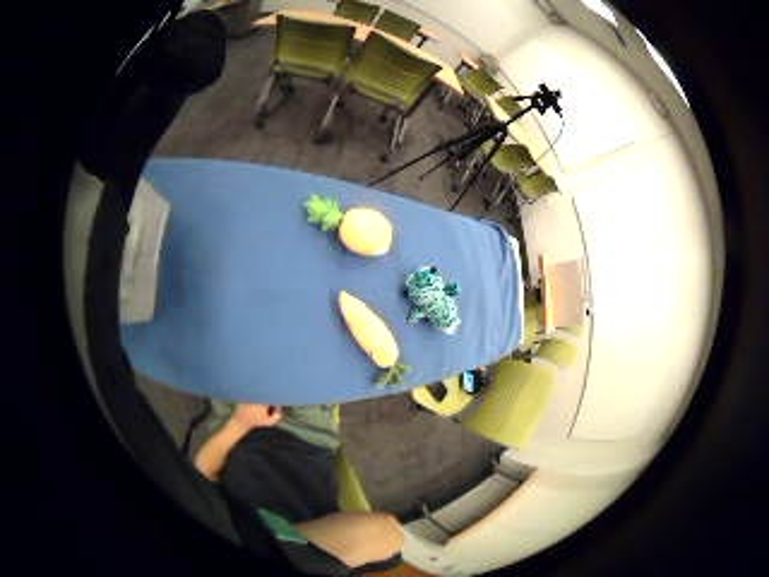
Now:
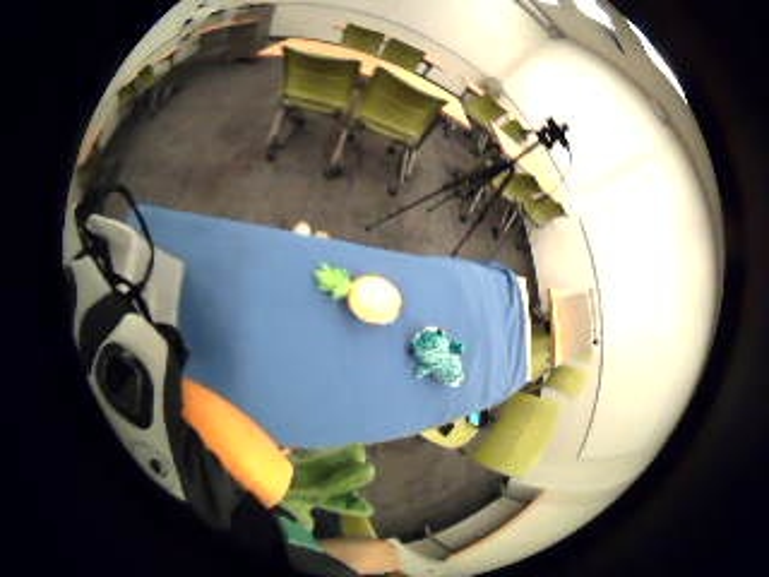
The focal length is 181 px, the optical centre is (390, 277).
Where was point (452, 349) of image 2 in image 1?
[448, 291]
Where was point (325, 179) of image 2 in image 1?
[314, 144]
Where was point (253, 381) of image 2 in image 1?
[235, 319]
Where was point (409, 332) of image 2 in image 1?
[403, 273]
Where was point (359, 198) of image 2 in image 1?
[349, 163]
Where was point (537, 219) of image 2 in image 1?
[528, 194]
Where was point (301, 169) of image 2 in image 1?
[290, 135]
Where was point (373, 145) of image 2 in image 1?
[364, 113]
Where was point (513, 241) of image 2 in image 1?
[503, 214]
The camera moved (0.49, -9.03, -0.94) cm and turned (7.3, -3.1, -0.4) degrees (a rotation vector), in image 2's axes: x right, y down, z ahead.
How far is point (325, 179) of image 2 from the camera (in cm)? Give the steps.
Same point in image 1: (314, 144)
Lens distortion: too large to triangulate
Depth by eye: about 125.1 cm
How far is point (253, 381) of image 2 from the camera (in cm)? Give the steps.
Same point in image 1: (235, 319)
Lens distortion: too large to triangulate
Depth by eye: about 24.9 cm
